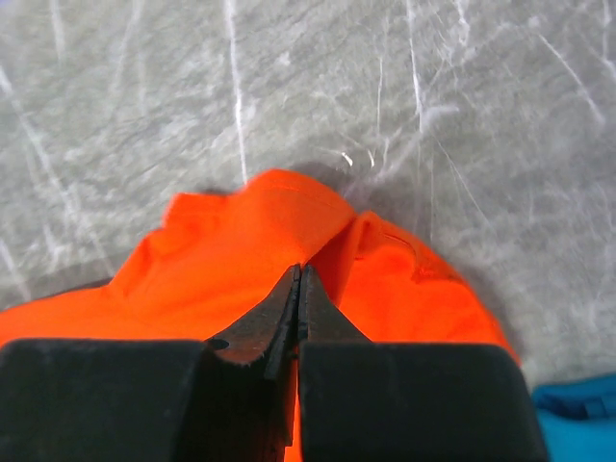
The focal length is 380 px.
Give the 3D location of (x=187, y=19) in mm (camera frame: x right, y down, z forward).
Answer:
(-87, -141, 252)

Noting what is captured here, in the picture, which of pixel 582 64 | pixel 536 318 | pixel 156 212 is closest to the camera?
pixel 582 64

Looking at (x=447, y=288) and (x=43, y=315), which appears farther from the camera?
(x=43, y=315)

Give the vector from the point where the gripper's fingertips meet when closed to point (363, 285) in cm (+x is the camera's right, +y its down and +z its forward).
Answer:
(3.4, 1.5, 7.9)

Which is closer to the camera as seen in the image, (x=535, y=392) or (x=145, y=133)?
(x=535, y=392)

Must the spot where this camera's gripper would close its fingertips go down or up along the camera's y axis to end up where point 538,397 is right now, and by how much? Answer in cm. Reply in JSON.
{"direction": "down", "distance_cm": 8.2}

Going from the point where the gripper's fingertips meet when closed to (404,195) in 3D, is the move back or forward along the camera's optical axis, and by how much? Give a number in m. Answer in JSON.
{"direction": "forward", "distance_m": 0.082}

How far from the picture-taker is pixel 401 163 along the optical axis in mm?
229

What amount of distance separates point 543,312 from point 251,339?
0.673 ft

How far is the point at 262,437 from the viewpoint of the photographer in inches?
2.48

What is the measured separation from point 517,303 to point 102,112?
0.319m

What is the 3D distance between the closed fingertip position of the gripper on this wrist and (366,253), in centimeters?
8.2

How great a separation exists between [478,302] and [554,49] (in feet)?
0.469

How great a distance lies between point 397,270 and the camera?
227 mm

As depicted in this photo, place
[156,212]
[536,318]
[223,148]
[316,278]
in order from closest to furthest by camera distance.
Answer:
[316,278] → [536,318] → [223,148] → [156,212]

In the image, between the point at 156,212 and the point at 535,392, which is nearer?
the point at 535,392

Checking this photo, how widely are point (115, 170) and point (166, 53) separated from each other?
0.097 metres

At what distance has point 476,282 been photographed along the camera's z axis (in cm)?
22.8

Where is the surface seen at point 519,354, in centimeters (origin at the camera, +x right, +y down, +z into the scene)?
(12.4, 7.7, 22.8)

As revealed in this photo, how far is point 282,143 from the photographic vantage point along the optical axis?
0.249 m

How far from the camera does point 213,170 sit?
0.267 metres

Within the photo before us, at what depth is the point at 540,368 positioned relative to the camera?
226 mm

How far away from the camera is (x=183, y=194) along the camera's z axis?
272mm

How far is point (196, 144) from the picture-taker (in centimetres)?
26.7

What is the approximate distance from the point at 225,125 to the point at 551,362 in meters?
0.254

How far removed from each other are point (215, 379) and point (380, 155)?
0.208 metres

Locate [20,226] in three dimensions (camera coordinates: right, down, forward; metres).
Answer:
(-0.264, -0.002, 0.334)
